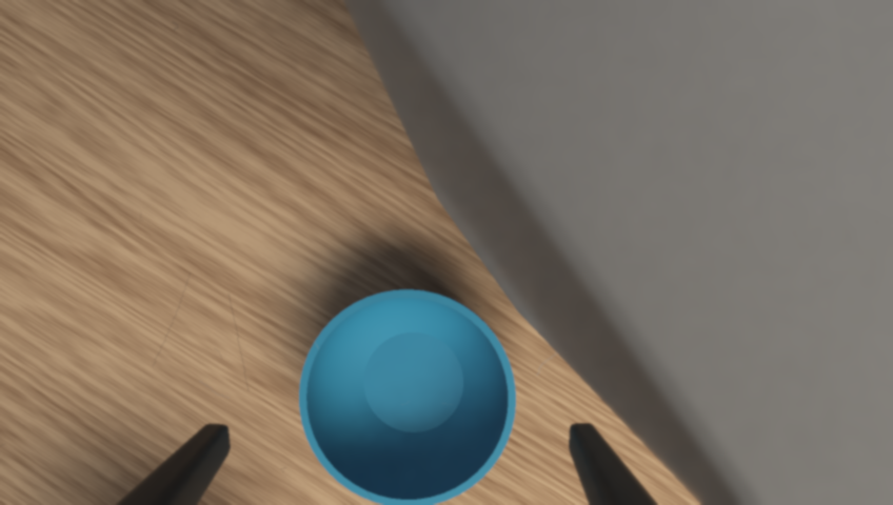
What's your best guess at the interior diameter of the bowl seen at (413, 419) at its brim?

0.08 metres

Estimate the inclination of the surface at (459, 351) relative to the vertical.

56°

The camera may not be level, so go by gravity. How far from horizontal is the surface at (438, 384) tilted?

0°

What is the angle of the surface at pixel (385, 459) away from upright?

41°

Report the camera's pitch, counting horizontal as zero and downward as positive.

88°

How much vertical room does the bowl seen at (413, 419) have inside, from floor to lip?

0.03 metres

